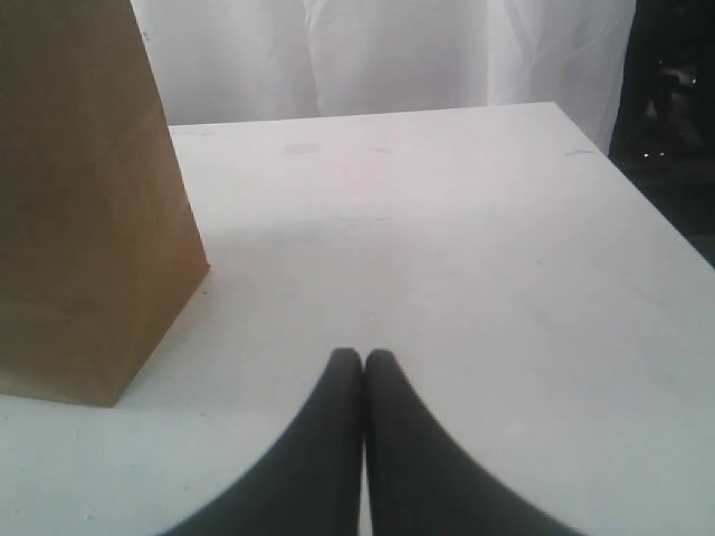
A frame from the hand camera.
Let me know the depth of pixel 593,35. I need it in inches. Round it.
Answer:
28 in
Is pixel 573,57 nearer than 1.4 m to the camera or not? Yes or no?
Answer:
yes
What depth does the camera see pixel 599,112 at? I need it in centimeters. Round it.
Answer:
77 cm
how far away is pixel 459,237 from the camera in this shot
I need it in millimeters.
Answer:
464 mm
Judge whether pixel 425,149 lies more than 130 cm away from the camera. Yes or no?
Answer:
no
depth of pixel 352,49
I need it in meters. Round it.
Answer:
0.78 m
